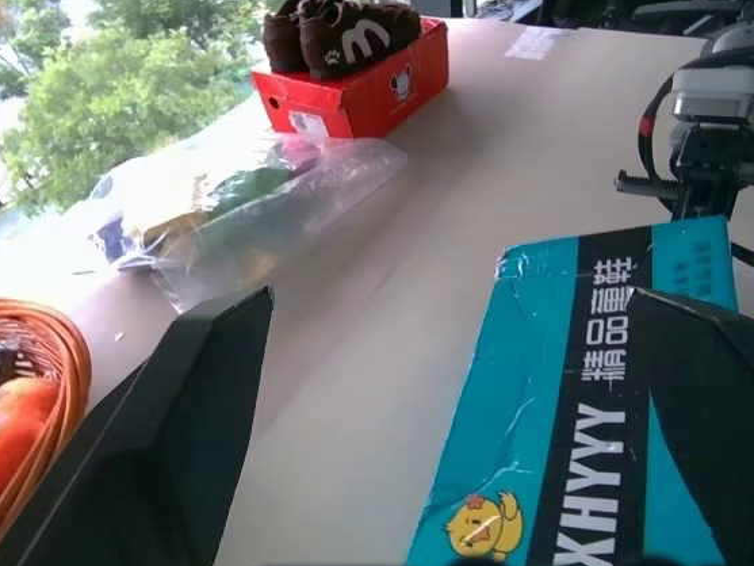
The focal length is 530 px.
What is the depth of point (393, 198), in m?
0.55
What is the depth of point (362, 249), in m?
0.50
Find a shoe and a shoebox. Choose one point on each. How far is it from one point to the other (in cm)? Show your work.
Shoe: pixel (345, 34), depth ~ 56.6 cm
Shoebox: pixel (363, 104), depth ~ 59.1 cm
Gap across the image ~ 7.0 cm
Depth gap = 59.1 - 56.6 = 2.5 cm
Total distance = sqrt(gap across the image**2 + depth gap**2) = sqrt(7.0**2 + 2.5**2) = 7.4 cm
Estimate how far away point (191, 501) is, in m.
0.07
